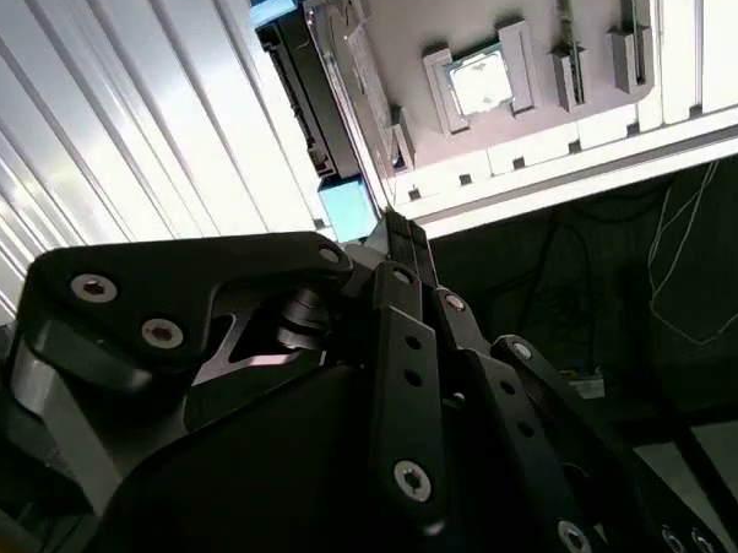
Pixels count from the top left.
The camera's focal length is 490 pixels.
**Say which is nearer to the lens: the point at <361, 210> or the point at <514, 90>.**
The point at <361, 210>

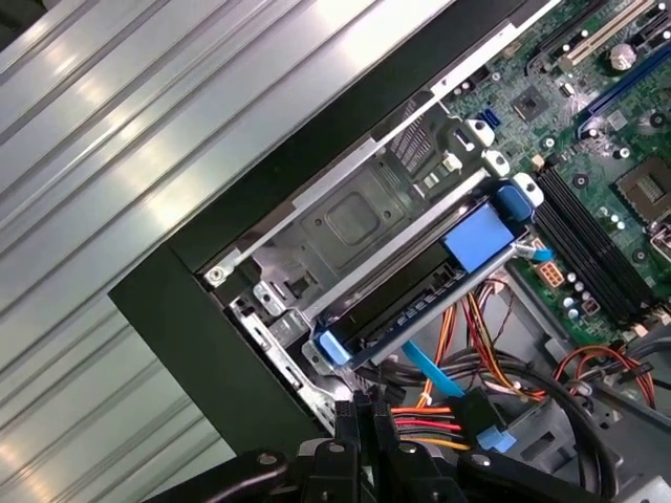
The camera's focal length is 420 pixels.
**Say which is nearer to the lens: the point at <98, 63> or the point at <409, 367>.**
The point at <409, 367>

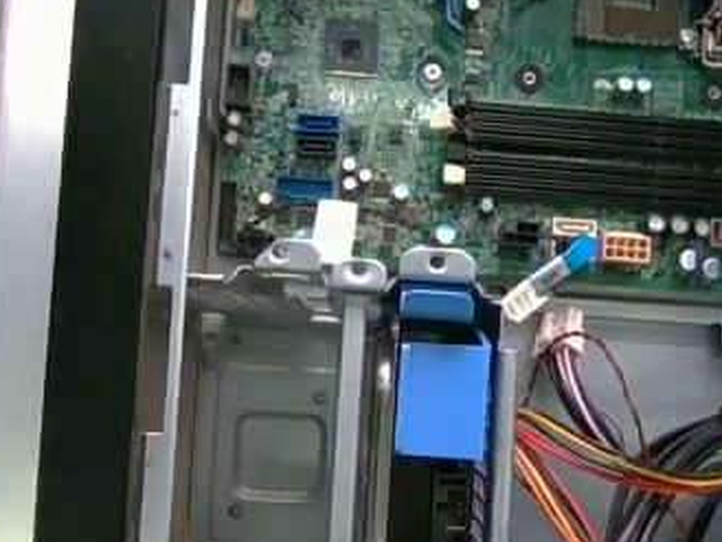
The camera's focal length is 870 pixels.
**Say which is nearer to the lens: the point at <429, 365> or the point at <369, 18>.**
The point at <429, 365>

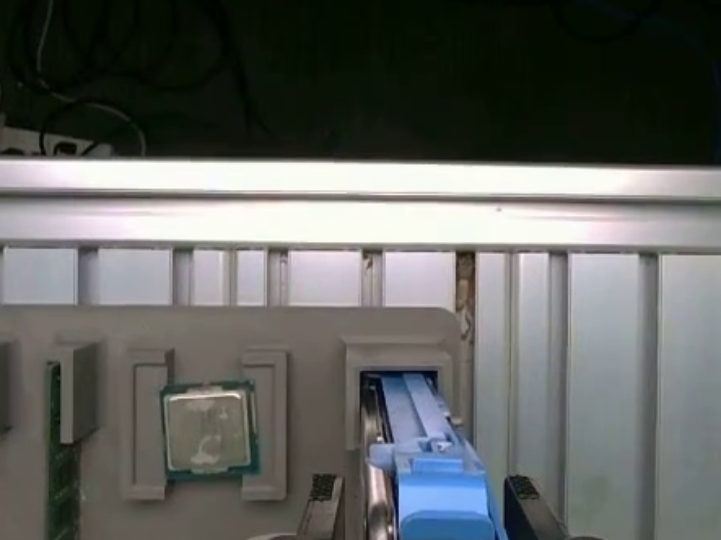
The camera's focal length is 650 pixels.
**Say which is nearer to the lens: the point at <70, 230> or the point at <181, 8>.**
The point at <70, 230>

